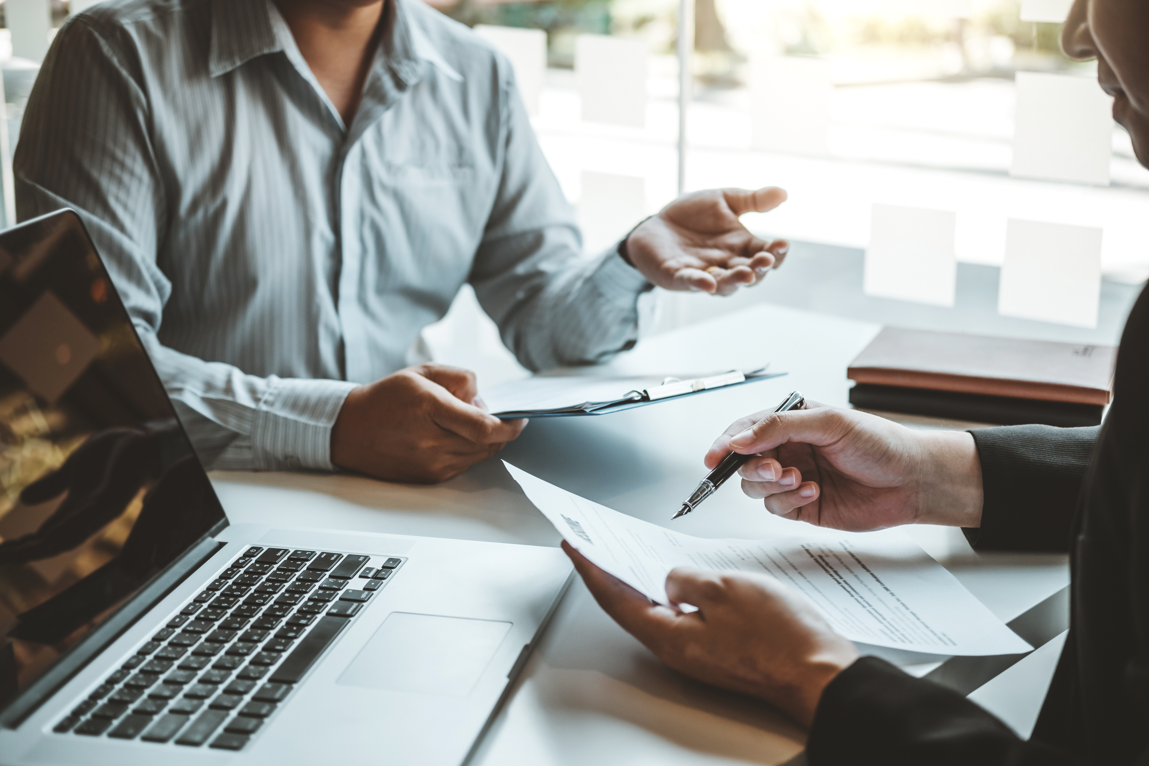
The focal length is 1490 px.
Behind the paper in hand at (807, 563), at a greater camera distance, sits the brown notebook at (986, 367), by 27.4cm.
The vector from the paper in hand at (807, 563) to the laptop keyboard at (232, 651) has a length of 35.3cm.
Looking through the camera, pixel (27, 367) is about 83.3cm away.
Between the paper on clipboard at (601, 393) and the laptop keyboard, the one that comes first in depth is the laptop keyboard.
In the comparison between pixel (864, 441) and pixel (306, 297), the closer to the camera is pixel (864, 441).
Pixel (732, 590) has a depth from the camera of 82.6cm.
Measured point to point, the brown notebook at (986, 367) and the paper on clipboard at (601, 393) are 32.7cm apart.
